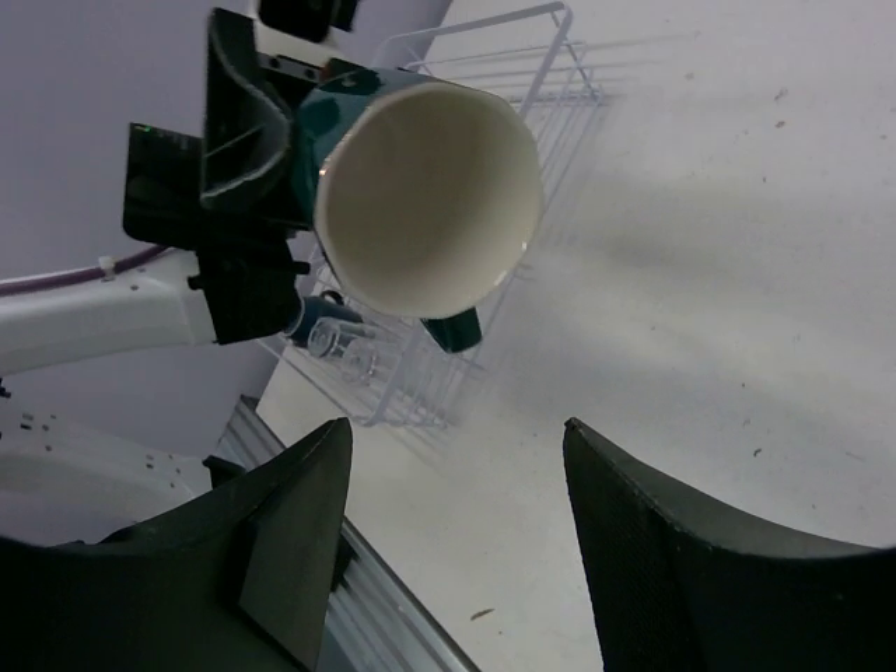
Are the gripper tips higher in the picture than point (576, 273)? No
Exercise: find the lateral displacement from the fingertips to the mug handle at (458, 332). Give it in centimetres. Right: 0.1 centimeters
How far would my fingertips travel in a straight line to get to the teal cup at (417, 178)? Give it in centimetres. 10.3 centimeters
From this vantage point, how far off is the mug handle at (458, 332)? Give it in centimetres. 23.8 centimeters
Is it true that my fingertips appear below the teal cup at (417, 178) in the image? Yes
